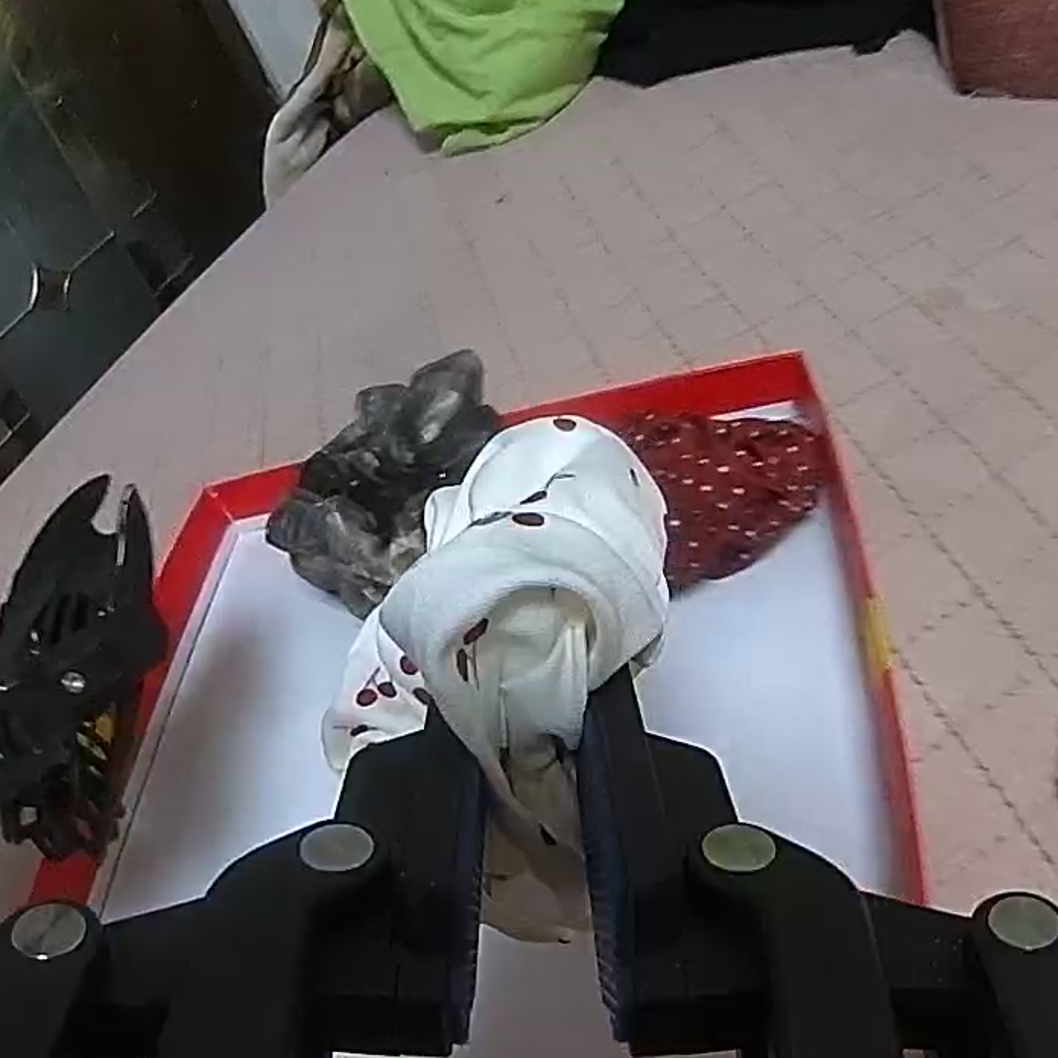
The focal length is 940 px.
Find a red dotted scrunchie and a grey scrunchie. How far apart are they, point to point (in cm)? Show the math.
Red dotted scrunchie: at (741, 493), depth ≈ 28.3 cm
Grey scrunchie: at (383, 455), depth ≈ 33.6 cm
Gap across the image ≈ 11.8 cm
Depth gap = 33.6 − 28.3 = 5.3 cm
Total distance = √(gap across the image² + depth gap²) = √(11.8² + 5.3²) = 12.9 cm
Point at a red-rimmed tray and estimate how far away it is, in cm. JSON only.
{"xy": [850, 500], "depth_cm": 26.9}
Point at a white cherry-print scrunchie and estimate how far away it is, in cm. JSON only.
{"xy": [535, 576], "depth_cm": 10.6}
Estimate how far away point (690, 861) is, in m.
0.07
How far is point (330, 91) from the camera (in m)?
0.84
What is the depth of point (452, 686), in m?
0.10
